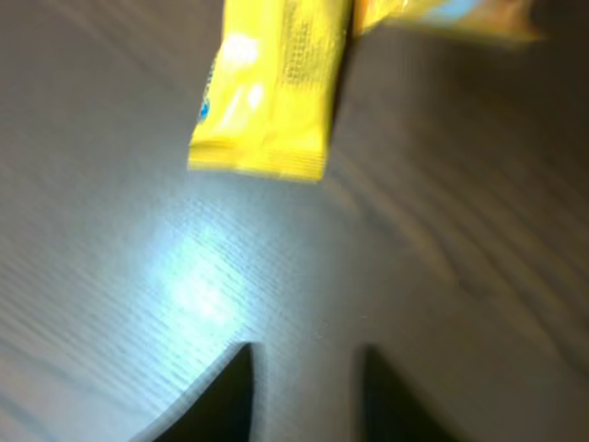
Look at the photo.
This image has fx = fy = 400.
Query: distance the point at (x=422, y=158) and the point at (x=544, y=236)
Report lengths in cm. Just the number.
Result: 7.4
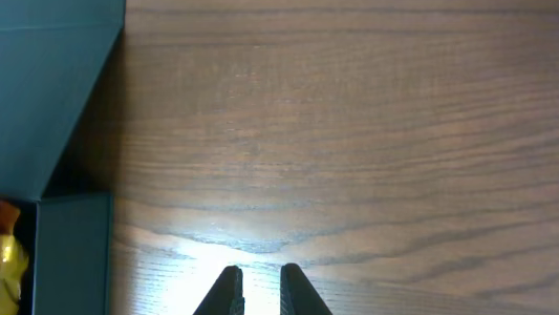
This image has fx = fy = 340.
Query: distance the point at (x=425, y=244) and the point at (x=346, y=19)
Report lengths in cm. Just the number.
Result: 18.2
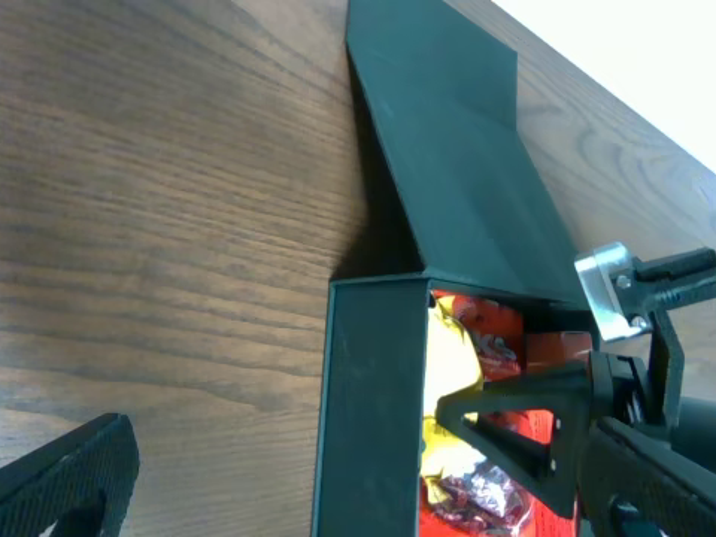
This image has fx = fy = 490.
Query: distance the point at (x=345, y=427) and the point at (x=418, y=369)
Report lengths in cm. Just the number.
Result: 6.7
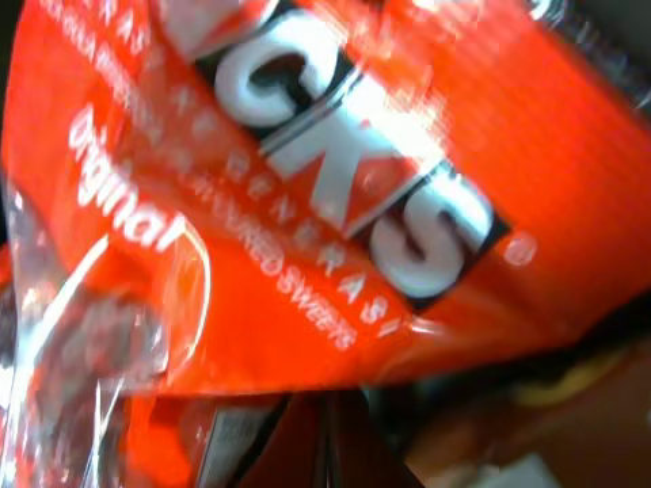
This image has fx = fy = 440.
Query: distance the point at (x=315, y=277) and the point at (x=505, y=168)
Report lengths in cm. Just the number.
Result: 3.1
